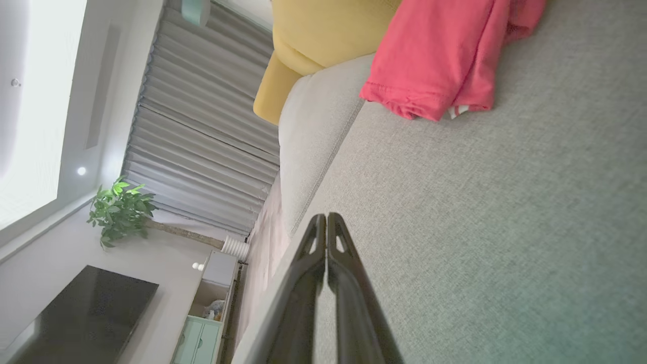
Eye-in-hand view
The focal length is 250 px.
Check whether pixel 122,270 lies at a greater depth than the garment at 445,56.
Yes
